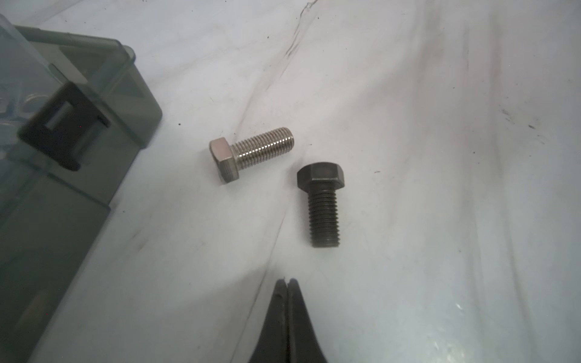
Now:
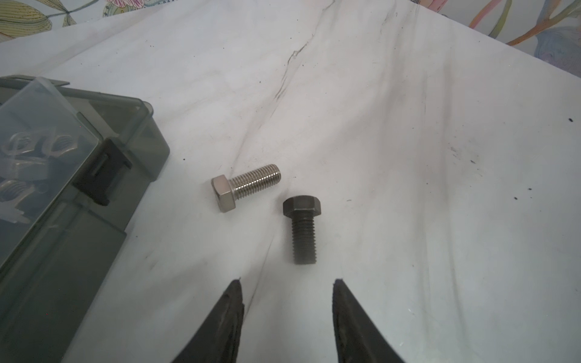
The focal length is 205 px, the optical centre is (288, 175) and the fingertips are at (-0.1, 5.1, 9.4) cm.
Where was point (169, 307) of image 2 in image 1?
[160, 295]
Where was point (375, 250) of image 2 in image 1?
[411, 232]
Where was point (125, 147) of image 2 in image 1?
[98, 97]
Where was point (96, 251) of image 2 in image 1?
[69, 227]
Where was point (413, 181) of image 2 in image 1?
[456, 150]
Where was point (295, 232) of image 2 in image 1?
[313, 207]
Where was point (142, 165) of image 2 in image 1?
[126, 127]
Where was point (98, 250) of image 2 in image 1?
[71, 226]
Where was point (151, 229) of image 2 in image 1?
[140, 203]
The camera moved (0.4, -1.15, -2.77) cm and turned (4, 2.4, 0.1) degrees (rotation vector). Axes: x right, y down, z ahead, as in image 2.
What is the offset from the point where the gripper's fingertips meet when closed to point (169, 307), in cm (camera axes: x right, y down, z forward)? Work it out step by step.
Match in image 1: (160, 295)
Lens distortion: small
With the camera's turn undone = (160, 295) rotated by (-4, -2.4, -0.1) degrees = (142, 319)
Parallax in x = 142 - 169 = -27 px
Pixels from centre = 142 - 288 = -146 px
Depth = (focal length · move right - pixels from centre · move ahead) / parallax = (205 · 0.4 - (-146) · (-2.77)) / (-27) = (82 - 404.42) / (-27) = -322.42 / (-27) = 11.9 cm
Right of the camera ≈ -6.9 cm
Down from the camera ≈ 7.2 cm
From the fingertips = (right, down, depth) - fingertips = (-6.9, 7.2, 11.9) - (-0.1, 5.1, 9.4) = (-6.8, 2.1, 2.5) cm
If I closed now, would that point be between the fingertips? no
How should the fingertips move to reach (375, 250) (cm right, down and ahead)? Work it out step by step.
Match in image 1: (411, 232)
Lens distortion: small
With the camera's turn undone = (411, 232) rotated by (-4, -2.4, -0.1) degrees = (402, 246)
Parallax in x = 402 - 375 = 27 px
Pixels from centre = 402 - 288 = 114 px
Depth = (focal length · move right - pixels from centre · move ahead) / parallax = (205 · 0.4 - 114 · (-2.77)) / 27 = (82 - (-315.78)) / 27 = 397.78 / 27 = 14.7 cm
Right of the camera ≈ 6.3 cm
Down from the camera ≈ 5.0 cm
From the fingertips = (right, down, depth) - fingertips = (6.3, 5.0, 14.7) - (-0.1, 5.1, 9.4) = (6.4, -0.1, 5.3) cm
If I closed now, would that point be between the fingertips? no
